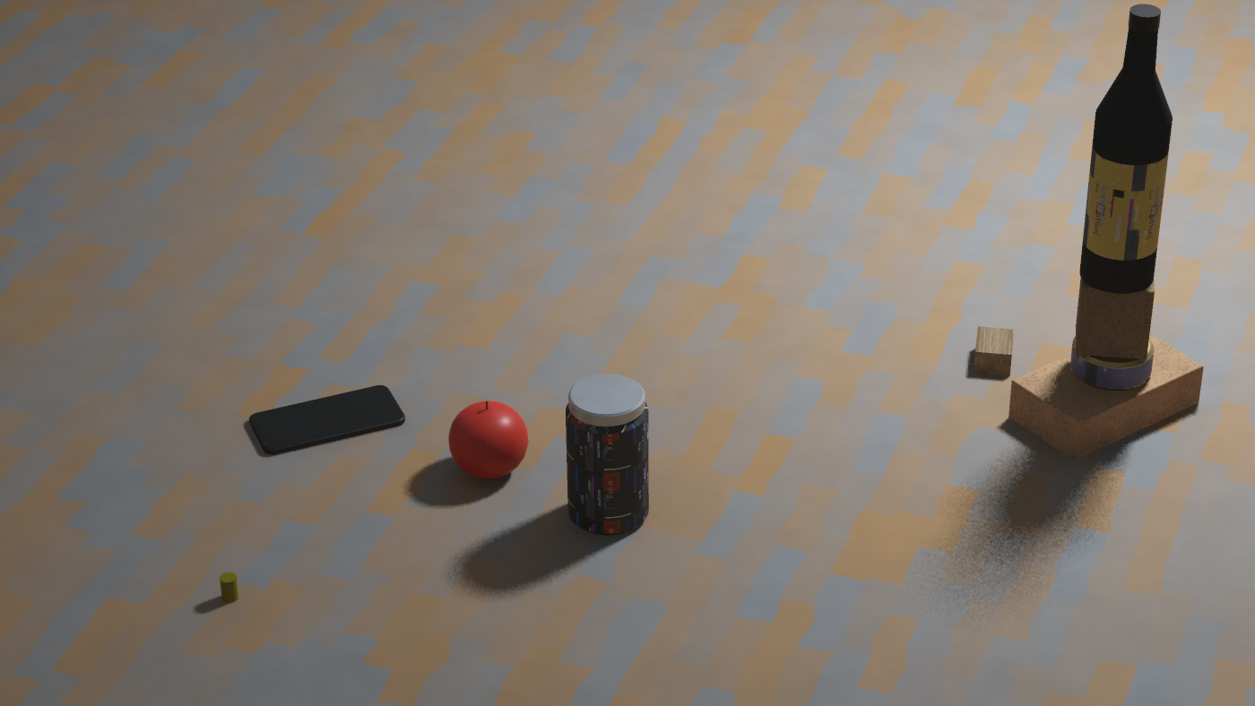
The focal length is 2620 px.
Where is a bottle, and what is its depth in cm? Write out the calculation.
Pixel: (1128, 167)
Edges: (1092, 144), (1168, 153)
Size in the image = sqrt((1168 - 1092)^2 + (153 - 144)^2) = 77 px
Real size ≈ 7.6 cm
Depth = focal length * real size / size in the image = 2620 * 7.6 / 77 = 258.6 cm
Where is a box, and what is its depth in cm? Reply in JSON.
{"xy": [1100, 411], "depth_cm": 272.1}
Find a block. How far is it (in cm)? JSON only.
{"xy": [993, 351], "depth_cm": 285.6}
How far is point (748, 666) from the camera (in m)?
2.455
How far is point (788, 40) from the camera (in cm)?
356.8
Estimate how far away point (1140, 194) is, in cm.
262.8
